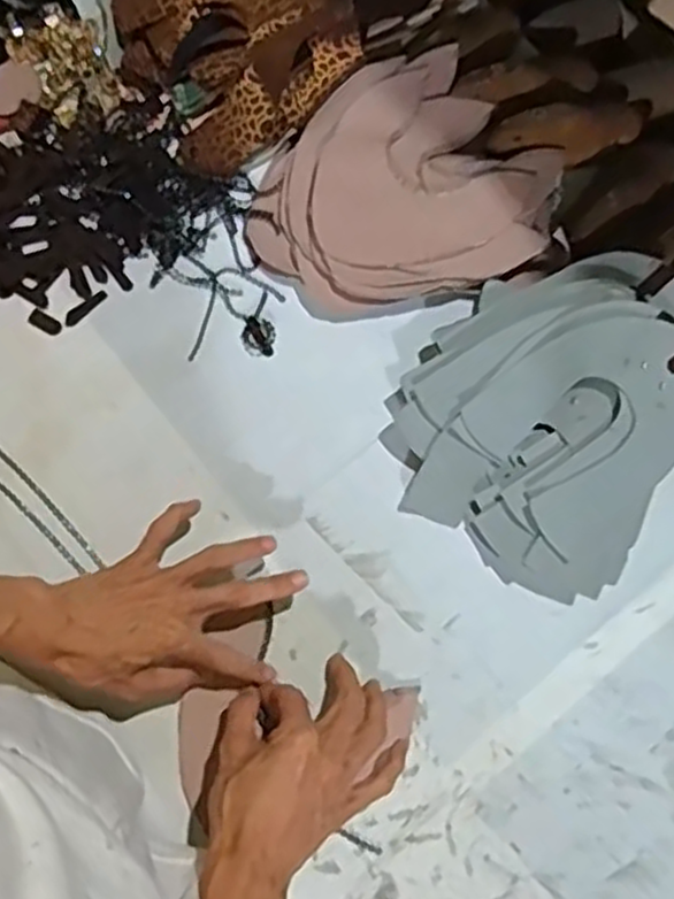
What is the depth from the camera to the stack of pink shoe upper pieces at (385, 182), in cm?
69.0
